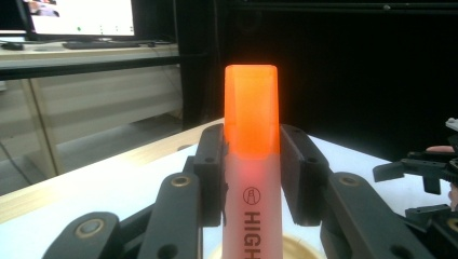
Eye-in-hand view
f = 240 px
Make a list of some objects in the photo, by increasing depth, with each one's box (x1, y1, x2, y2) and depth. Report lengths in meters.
1. black keyboard: [63, 42, 139, 50], 1.326 m
2. computer monitor: [24, 0, 135, 39], 1.490 m

